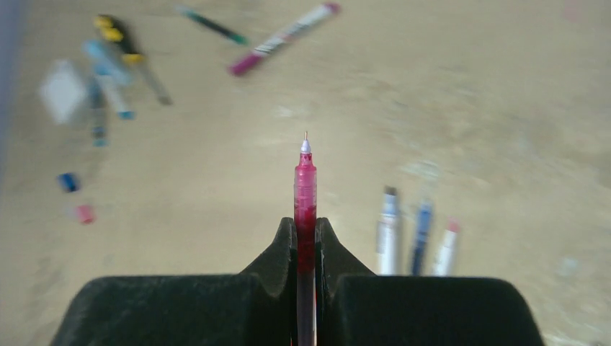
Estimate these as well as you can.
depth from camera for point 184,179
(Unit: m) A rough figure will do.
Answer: Roughly 0.39 meters.
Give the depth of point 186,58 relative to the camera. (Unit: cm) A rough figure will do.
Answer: 42 centimeters, roughly.
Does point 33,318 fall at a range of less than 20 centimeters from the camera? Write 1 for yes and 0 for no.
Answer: 0
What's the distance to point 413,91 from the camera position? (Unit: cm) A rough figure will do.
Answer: It's 29 centimeters away.
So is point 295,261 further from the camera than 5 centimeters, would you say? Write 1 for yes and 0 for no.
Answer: 1
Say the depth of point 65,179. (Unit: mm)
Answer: I'd estimate 481 millimeters.
